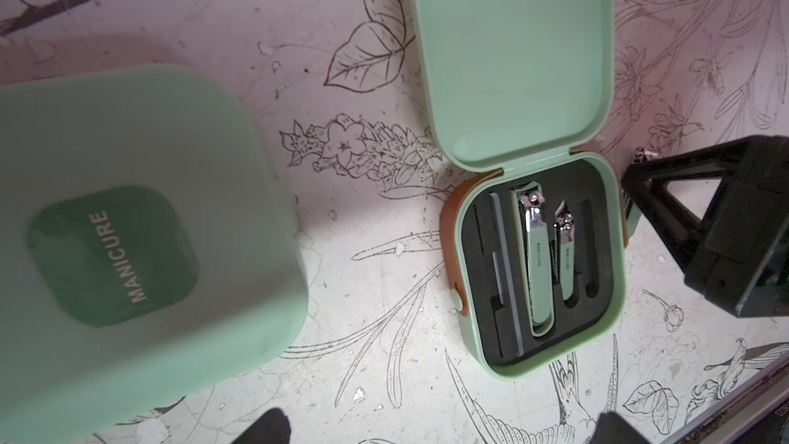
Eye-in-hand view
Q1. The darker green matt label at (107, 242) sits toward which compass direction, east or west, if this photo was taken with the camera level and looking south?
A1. east

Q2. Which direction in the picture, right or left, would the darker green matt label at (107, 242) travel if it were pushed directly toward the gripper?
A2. right

